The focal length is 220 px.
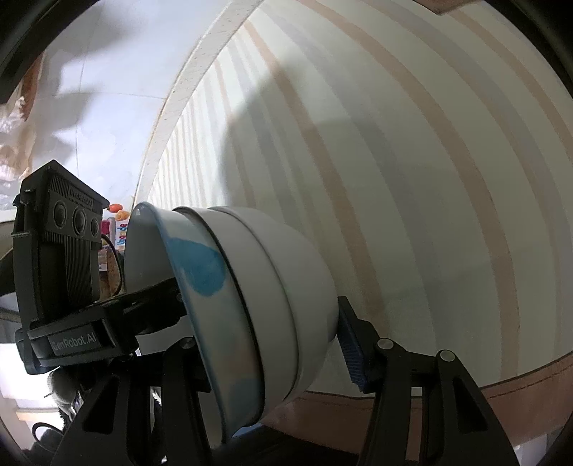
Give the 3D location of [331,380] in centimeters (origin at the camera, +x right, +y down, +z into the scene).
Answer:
(3.7, 10.9, 15.1)

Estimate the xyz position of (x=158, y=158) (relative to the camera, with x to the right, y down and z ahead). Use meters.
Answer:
(-0.290, -0.195, 0.419)

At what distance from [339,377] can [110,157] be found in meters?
0.570

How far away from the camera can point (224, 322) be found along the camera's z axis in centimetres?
6.2

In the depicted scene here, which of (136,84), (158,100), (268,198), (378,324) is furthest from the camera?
(158,100)

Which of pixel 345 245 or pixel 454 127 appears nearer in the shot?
pixel 454 127

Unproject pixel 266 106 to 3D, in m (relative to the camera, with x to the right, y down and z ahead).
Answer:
(-0.017, -0.126, 0.175)

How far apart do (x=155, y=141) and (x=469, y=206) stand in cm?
51.2

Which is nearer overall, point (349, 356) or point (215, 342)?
point (215, 342)

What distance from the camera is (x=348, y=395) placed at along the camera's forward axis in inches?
5.52

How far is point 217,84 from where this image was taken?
0.243 meters

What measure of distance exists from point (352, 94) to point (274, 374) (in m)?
0.161

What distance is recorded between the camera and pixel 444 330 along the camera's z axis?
0.091m

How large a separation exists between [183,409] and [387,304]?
4.52 inches

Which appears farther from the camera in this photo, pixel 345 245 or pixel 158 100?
pixel 158 100

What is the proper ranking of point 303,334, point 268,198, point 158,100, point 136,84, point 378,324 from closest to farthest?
point 303,334 → point 378,324 → point 268,198 → point 136,84 → point 158,100

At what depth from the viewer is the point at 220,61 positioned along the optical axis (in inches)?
9.43

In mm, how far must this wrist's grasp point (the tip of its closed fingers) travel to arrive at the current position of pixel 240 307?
64

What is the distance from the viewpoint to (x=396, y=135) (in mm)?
103

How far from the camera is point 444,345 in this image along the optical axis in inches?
3.55

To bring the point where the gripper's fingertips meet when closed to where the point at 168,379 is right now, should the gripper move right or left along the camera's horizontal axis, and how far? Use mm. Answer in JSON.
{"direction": "left", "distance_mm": 38}

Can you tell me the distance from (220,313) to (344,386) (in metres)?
0.137

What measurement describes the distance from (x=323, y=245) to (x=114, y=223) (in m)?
0.795

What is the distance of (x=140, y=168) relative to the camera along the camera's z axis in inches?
17.36

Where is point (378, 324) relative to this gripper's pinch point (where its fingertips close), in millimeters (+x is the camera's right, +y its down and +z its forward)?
(56, 13, -8)

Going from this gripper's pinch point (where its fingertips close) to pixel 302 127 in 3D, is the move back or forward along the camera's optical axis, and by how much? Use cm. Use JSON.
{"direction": "forward", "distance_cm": 2.1}

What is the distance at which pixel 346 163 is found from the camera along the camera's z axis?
12.9 cm
